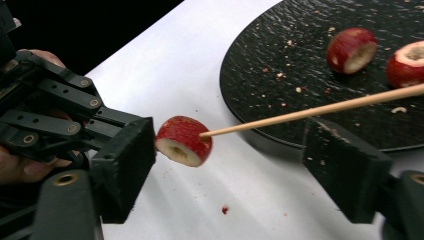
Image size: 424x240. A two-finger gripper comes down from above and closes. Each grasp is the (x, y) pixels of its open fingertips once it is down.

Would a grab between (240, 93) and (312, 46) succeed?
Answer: No

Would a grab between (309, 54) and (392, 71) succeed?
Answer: No

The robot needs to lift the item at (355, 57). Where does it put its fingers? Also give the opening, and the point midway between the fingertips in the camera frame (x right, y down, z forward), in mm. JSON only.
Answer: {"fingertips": [[313, 71], [389, 47]], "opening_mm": 50, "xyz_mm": [103, -45, 161]}

